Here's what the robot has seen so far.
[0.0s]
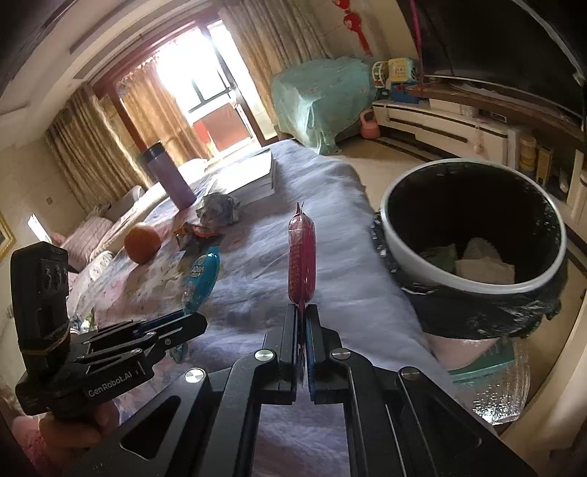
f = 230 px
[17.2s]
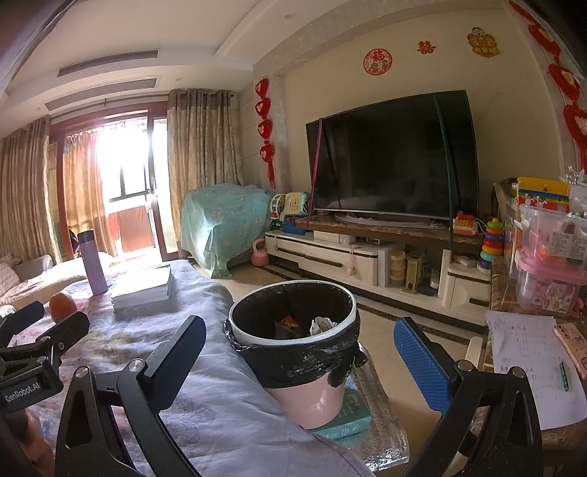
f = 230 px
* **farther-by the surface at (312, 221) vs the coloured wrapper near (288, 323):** 122.0 cm
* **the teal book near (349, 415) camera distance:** 35.3 cm
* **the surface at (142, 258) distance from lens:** 276.7 cm
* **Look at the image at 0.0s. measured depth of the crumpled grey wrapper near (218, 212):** 34.8 cm
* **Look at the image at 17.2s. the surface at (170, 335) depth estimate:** 30.0 cm
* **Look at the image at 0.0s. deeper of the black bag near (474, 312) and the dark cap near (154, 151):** the dark cap
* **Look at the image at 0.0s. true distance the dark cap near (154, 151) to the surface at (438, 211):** 61.0 cm
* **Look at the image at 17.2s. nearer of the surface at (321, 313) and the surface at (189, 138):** the surface at (321, 313)
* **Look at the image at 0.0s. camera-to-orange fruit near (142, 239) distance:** 41.0 cm
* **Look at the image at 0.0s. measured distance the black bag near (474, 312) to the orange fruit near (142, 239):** 55.2 cm
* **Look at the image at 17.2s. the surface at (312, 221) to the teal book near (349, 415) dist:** 135.8 cm
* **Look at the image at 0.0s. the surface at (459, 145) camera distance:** 88.0 cm
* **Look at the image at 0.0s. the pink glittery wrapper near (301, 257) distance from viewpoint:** 11.3 cm
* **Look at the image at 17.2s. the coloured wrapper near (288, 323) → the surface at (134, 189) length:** 397.7 cm
